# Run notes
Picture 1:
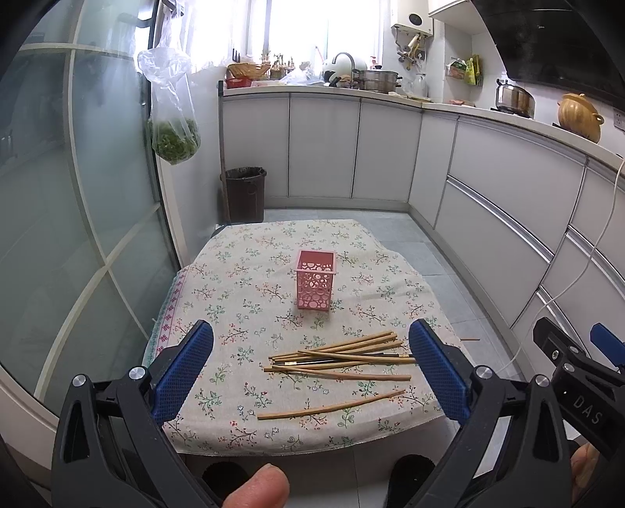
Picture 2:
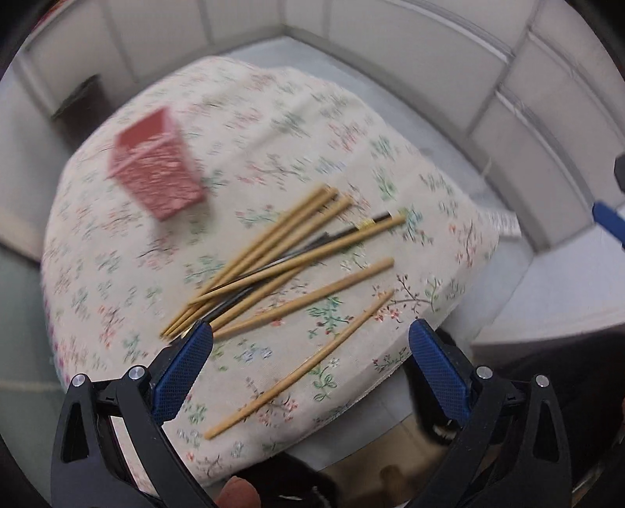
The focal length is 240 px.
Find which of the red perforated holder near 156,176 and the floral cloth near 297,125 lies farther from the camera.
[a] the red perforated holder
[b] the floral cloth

b

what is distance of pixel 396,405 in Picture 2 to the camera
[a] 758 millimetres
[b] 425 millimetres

b

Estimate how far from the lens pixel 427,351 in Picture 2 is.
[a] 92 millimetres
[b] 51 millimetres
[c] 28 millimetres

a

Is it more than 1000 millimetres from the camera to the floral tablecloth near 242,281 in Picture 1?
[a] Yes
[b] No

b

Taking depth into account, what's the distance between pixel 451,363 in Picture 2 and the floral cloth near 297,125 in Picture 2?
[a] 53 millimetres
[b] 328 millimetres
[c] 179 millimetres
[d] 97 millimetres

b

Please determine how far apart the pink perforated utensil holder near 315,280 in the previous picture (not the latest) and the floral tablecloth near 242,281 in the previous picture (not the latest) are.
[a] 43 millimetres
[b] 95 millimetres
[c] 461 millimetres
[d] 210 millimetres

d

